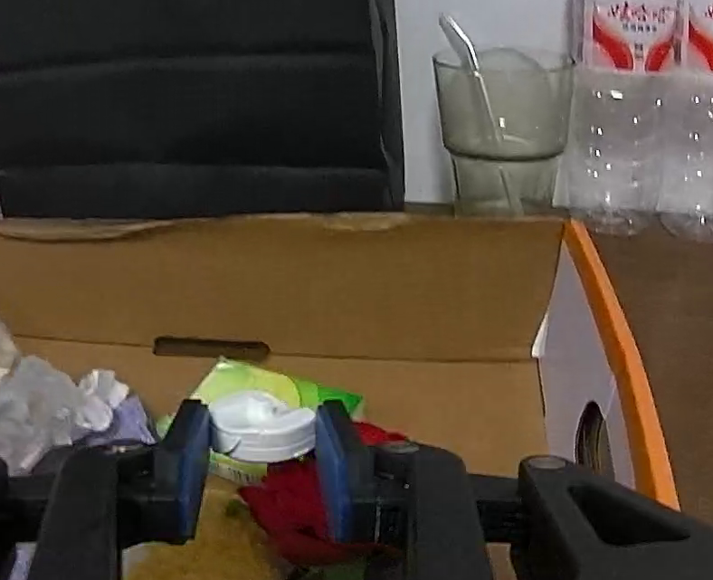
Give me the depth of the spot at pixel x=155, y=14. (Unit: inches)
about 12.9 inches
I want to know how far the spot at pixel x=294, y=175 is from the camera. (Unit: inches)
about 14.0 inches
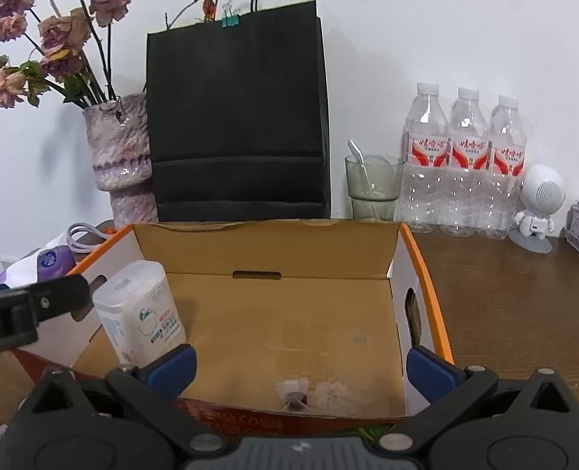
Give me the depth of the spot at pixel x=522, y=292. (Unit: inches)
about 12.2 inches
I want to know how far the spot at pixel x=462, y=148 is from the camera. (Unit: inches)
about 15.4 inches
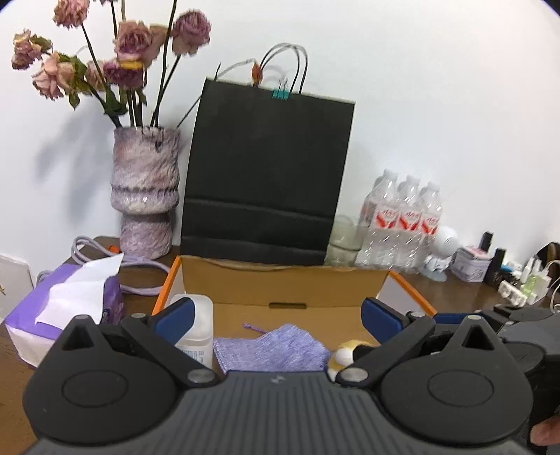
Give me the depth of the spot at pixel x=151, y=160. (Unit: inches)
about 14.6 inches
I want to know how far the spot at pixel x=338, y=92 is from the camera. (Unit: inches)
about 18.3 inches
